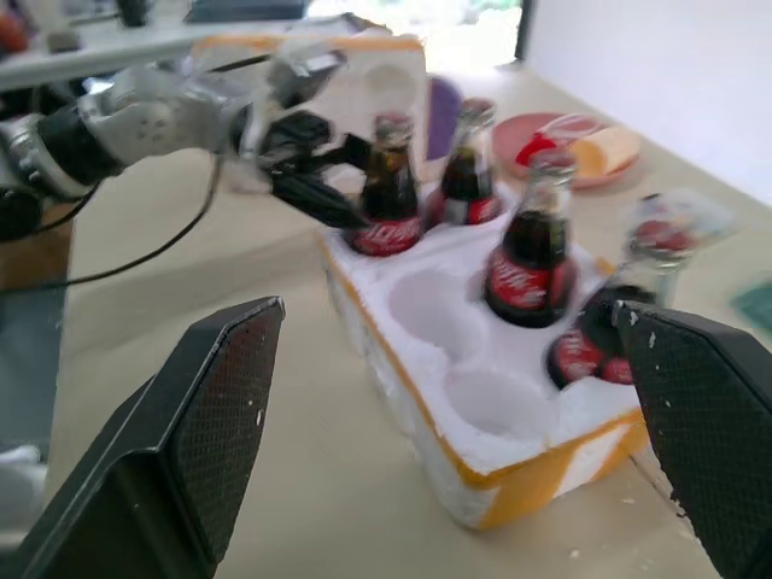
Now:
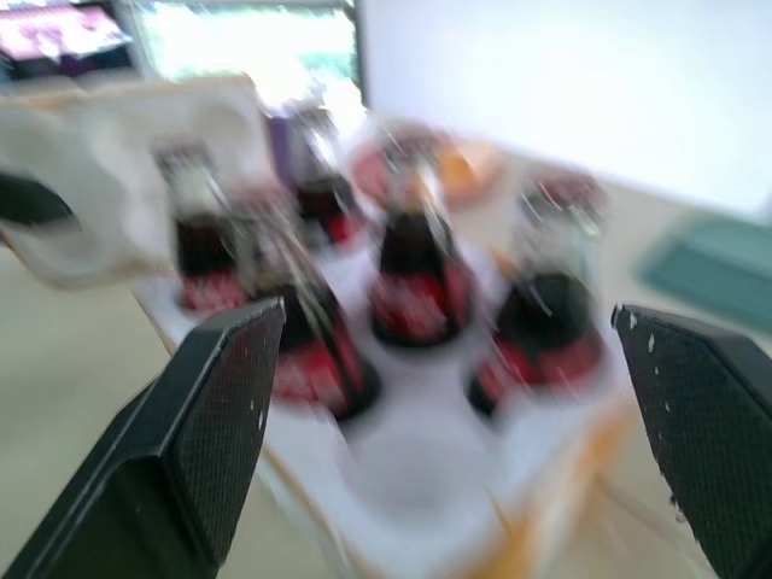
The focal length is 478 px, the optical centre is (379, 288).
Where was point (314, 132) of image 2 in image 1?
[475, 125]
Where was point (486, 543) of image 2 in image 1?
[534, 463]
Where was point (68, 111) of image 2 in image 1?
[273, 50]
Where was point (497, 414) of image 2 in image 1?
[566, 383]
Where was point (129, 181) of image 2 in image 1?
hidden
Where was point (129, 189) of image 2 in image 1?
hidden
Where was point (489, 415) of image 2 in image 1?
[559, 382]
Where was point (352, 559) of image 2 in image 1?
[443, 445]
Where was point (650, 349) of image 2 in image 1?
on the gripper
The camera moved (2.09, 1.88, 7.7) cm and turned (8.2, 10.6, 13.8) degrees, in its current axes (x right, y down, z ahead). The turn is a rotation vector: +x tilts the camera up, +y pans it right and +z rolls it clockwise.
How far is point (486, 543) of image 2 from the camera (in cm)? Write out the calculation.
In image 1: (534, 463)
Lens distortion: small
Without the rotation = (534, 463) rotated by (-8.2, -10.6, -13.8) degrees = (493, 501)
Parallax in y = 501 - 543 = -42 px
Pixels from centre = 501 - 288 = 213 px
Depth = (focal length × move down - pixels from centre × move ahead) / parallax = (478 × 1.88 - 213 × 7.7) / (-42) = (898.64 - 1640.1) / (-42) = -741.46 / (-42) = 17.7 cm
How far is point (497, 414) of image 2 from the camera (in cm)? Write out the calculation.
In image 1: (566, 383)
Lens distortion: small
Without the rotation = (566, 383) rotated by (-8.2, -10.6, -13.8) degrees = (499, 412)
Parallax in x = 499 - 497 = 2 px, too small to triangulate
Estimated depth ≈ 21.7 cm
